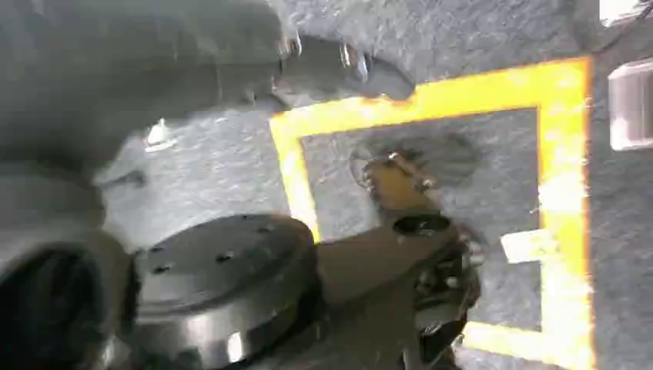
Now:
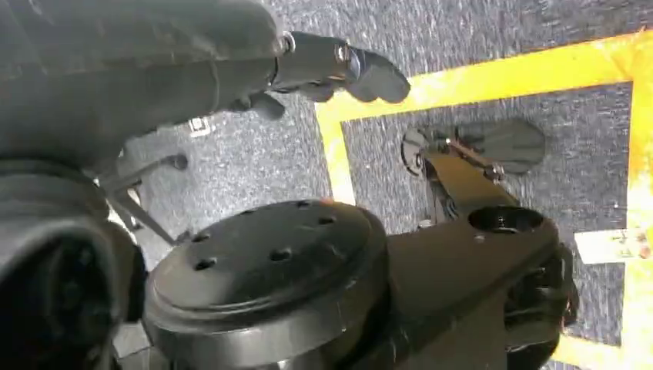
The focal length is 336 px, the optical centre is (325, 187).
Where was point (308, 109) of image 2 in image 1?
[264, 125]
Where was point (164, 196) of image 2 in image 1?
[121, 214]
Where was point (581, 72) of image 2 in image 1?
[499, 96]
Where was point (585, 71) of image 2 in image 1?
[503, 96]
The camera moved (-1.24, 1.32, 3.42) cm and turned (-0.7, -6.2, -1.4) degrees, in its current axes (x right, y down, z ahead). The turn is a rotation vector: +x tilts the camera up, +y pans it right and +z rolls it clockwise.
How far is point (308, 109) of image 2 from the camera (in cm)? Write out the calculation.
Match in image 1: (264, 125)
Lens distortion: small
Corrected for the turn = (264, 125) rotated by (0.7, 6.2, 1.4) degrees = (302, 121)
Disparity in y = 121 - 109 = 12 px
Pixels from centre = 121 - 187 = -66 px
Depth = (focal length · move down - pixels from centre · move ahead) / disparity = (336 · 1.32 - (-66) · 3.42) / 12 = (443.52 - (-225.72)) / 12 = 669.24 / 12 = 55.8 cm
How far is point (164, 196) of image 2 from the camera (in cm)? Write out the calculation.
Match in image 1: (121, 214)
Lens distortion: small
Corrected for the turn = (121, 214) rotated by (0.7, 6.2, 1.4) degrees = (167, 204)
Disparity in y = 204 - 196 = 8 px, too small to triangulate
Depth ≈ 77.1 cm
